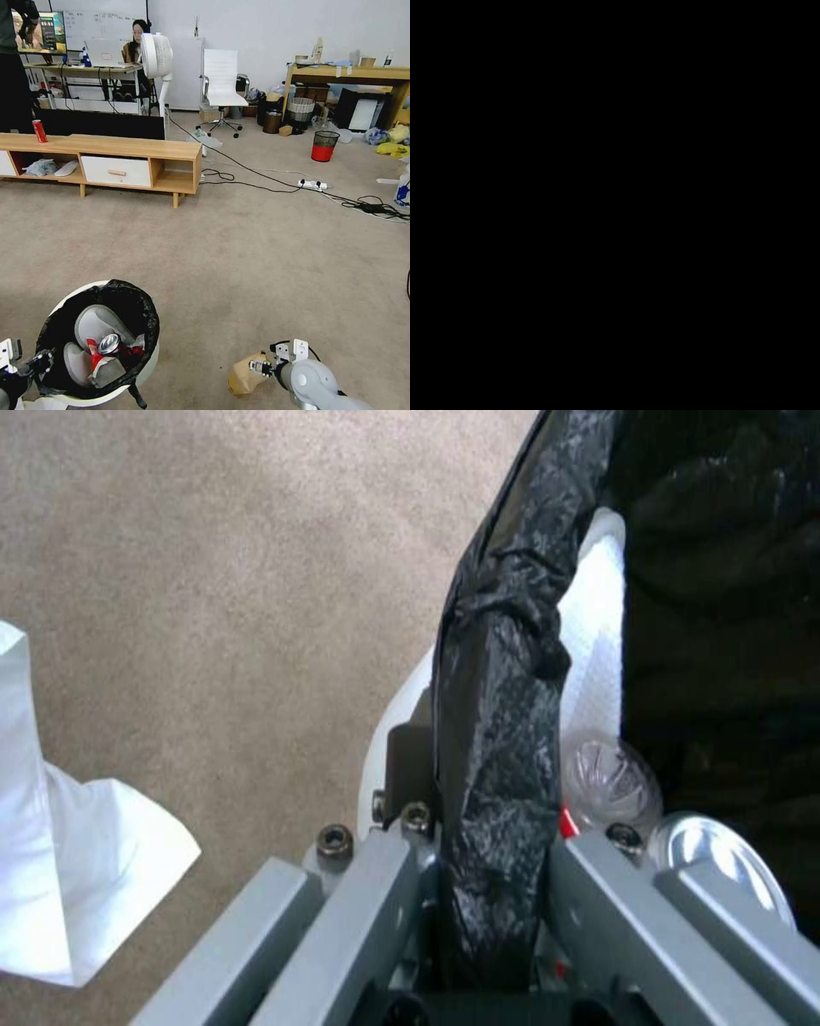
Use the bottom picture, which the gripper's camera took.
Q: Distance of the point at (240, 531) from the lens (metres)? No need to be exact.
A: Depth: 0.54m.
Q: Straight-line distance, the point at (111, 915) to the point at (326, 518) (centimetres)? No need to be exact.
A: About 44cm.
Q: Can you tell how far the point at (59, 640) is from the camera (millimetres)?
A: I'd estimate 412mm.
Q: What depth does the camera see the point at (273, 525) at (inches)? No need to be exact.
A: Roughly 22in from the viewpoint.
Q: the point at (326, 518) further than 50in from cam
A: No.
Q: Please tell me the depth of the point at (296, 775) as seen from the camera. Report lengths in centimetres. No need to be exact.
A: Roughly 47cm from the viewpoint.
